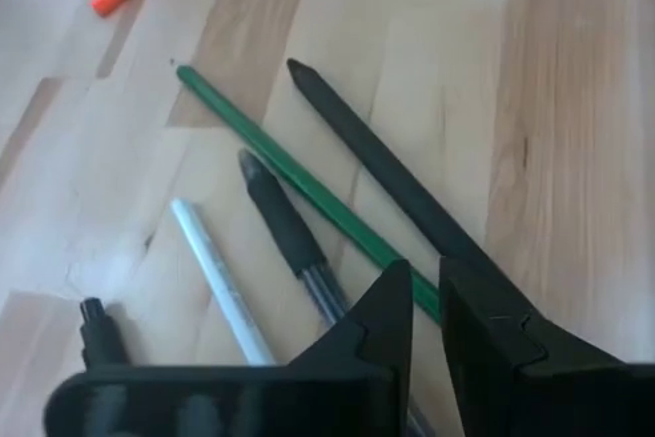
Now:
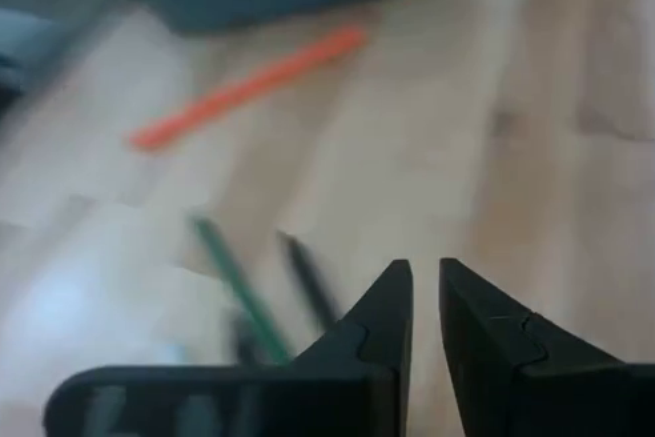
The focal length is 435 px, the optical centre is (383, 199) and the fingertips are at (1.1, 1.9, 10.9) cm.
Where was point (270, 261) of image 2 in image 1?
[278, 96]
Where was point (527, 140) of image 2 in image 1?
out of view
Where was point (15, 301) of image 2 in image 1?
[4, 199]
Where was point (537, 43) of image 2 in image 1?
out of view
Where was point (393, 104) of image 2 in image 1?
out of view
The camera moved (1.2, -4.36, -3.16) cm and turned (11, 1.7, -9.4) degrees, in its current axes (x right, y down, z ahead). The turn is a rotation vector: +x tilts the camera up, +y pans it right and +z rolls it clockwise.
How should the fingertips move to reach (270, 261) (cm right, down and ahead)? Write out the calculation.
Same point in image 1: (278, 96)
Lens distortion: small
Corrected for the turn = (278, 96) rotated by (-11, -1.7, 9.4) degrees = (279, 164)
Shift in y = 164 − 261 = -97 px
Pixels from centre = 164 − 199 = -35 px
Depth = (focal length × move down − pixels from centre × move ahead) ÷ shift = (435 × (-4.36) − (-35) × (-3.16)) ÷ (-97) = (-1896.6 − 110.6) ÷ (-97) = -2007.2 ÷ (-97) = 20.7 cm
Right of the camera = (x − centre x) × depth ÷ focal length = (270 − 383) × 20.7 ÷ 435 = -5.4 cm
Down from the camera = (y − centre y) × depth ÷ focal length = (261 − 199) × 20.7 ÷ 435 = 3.0 cm
Offset = (right, down, depth) − fingertips = (-5.4, 3.0, 20.7) − (1.1, 1.9, 10.9) = (-6.5, 1.1, 9.8) cm
Between the fingers? no
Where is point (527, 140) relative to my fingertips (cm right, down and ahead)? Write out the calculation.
Same point in image 1: out of view, so can't triangulate
Depth ≈ 22.1 cm
Right of the camera = (x − centre x) × depth ÷ focal length = (527 − 383) × 22.1 ÷ 435 = 7.3 cm
Down from the camera = (y − centre y) × depth ÷ focal length = (140 − 199) × 22.1 ÷ 435 = -3.0 cm
Offset = (right, down, depth) − fingertips = (7.3, -3.0, 22.1) − (1.1, 1.9, 10.9) = (6.2, -4.9, 11.2) cm
Between the fingers? no
